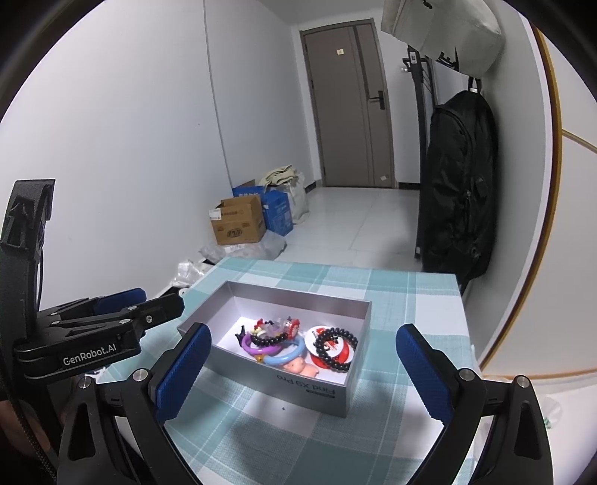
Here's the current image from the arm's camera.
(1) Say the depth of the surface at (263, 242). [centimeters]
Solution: About 124.8 cm from the camera.
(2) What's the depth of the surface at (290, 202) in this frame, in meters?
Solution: 1.576 m.
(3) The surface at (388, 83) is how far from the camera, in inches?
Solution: Roughly 66.8 in.
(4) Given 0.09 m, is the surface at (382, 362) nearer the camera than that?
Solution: no
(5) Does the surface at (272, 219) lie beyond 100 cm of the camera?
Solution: yes
